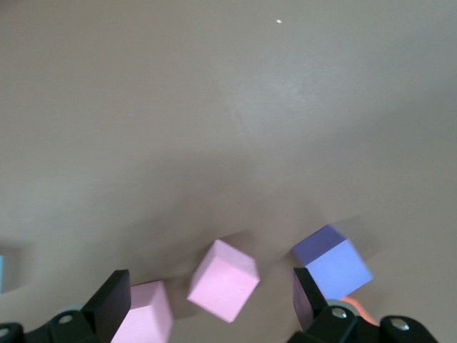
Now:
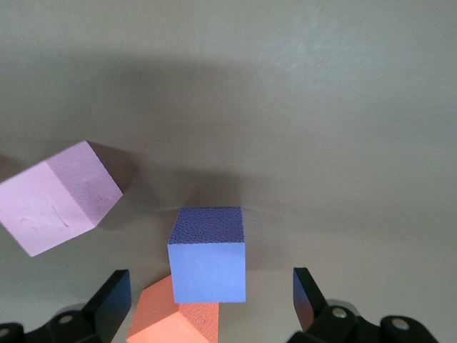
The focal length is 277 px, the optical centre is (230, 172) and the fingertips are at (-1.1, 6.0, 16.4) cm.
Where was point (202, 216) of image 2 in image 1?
[310, 243]
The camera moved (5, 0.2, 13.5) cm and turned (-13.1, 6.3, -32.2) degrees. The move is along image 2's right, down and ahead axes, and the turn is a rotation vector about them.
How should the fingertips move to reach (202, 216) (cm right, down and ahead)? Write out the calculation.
Same point in image 1: (310, 243)
Lens distortion: small
Without the rotation = (310, 243) rotated by (13.1, -6.3, 32.2) degrees = (247, 202)
Shift in x = 247 − 202 = 45 px
Pixels from centre = 247 − 230 = 17 px
Depth = (focal length × move right − pixels from centre × move ahead) / shift = (277 × 5 − 17 × 13.5) / 45 = (1385 − 229.5) / 45 = 1155.5 / 45 = 25.7 cm
Right of the camera = (x − centre x) × depth / focal length = (202 − 230) × 25.7 / 277 = -2.6 cm
Down from the camera = (y − centre y) × depth / focal length = (216 − 172) × 25.7 / 277 = 4.1 cm
Offset = (right, down, depth) − fingertips = (-2.6, 4.1, 25.7) − (-1.1, 6.0, 16.4) = (-1.5, -1.9, 9.3) cm
Between the fingers? no
